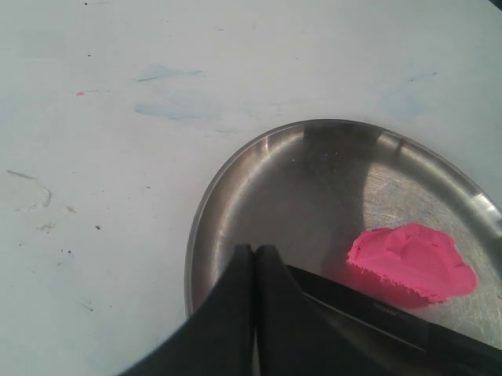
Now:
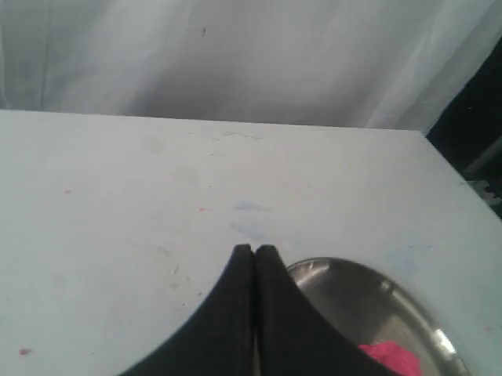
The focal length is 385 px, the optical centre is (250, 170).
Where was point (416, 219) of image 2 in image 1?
[410, 43]
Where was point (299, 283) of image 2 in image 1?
[261, 172]
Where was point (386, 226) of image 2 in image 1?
[373, 61]
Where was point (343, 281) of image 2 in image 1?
[326, 153]
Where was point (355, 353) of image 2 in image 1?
on the gripper
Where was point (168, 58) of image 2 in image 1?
out of view
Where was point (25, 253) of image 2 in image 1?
out of view
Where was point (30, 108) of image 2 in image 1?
out of view
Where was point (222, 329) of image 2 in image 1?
on the gripper
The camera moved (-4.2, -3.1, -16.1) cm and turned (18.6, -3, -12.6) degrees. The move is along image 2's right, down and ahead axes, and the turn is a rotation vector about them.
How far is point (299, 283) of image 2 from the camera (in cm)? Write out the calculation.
Match in image 1: (261, 172)
Lens distortion: small
Without the rotation = (261, 172) rotated by (-18.6, 3, 12.6) degrees = (267, 306)
Disparity in x = 267 - 299 = -32 px
Pixels from centre = 267 - 250 = 17 px
Depth = (focal length * move right - pixels from centre * move ahead) / disparity = (385 * (-4.2) - 17 * (-16.1)) / (-32) = (-1617 - (-273.7)) / (-32) = -1343.3 / (-32) = 42.0 cm
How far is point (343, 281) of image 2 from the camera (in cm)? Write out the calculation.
Match in image 1: (326, 153)
Lens distortion: small
Without the rotation = (326, 153) rotated by (-18.6, 3, 12.6) degrees = (339, 301)
Disparity in y = 301 - 281 = 20 px
Pixels from centre = 301 - 170 = 131 px
Depth = (focal length * move down - pixels from centre * move ahead) / disparity = (385 * (-3.1) - 131 * (-16.1)) / 20 = (-1193.5 - (-2109.1)) / 20 = 915.6 / 20 = 45.8 cm
